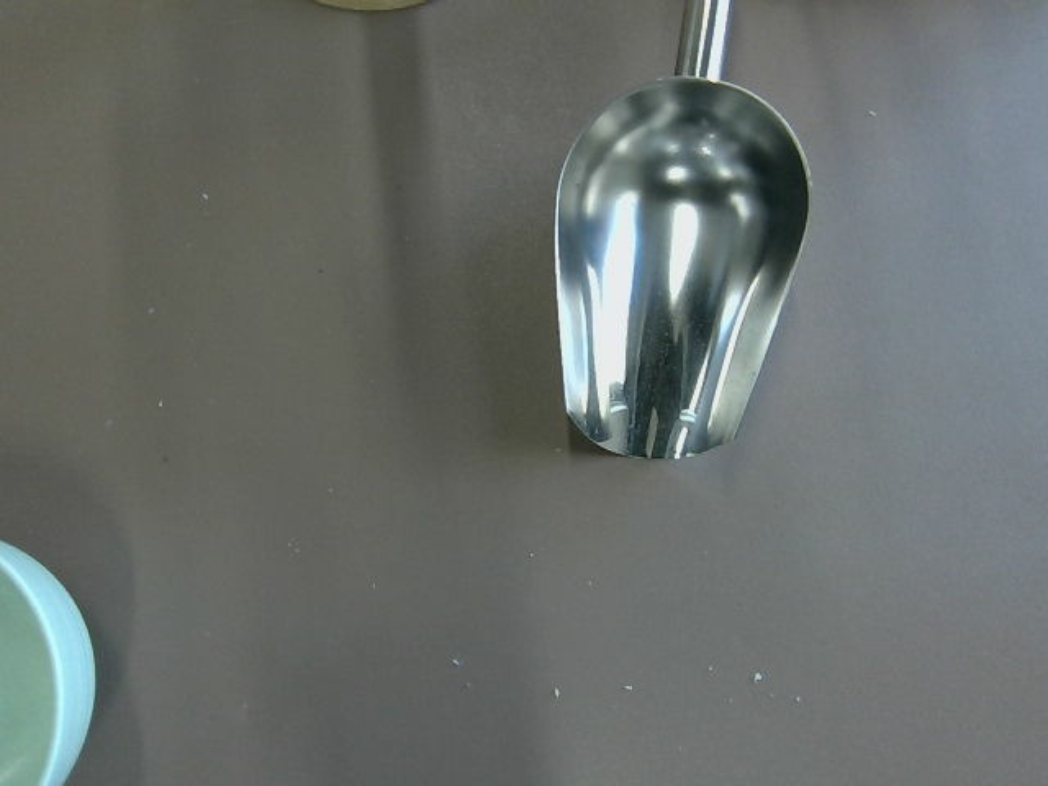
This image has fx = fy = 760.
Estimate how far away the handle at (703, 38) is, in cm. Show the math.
Physical size ≈ 1.7 cm
Opposite edges: (682, 36), (726, 41)
Size in pixels = √((726 - 682)² + (41 - 36)²) = 44 px
Distance = focal length × physical size / size in pixels = 760 × 1.7 / 44 = 29.4 cm
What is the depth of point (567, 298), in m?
0.30
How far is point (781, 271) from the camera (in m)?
0.30
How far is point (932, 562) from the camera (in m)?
0.31
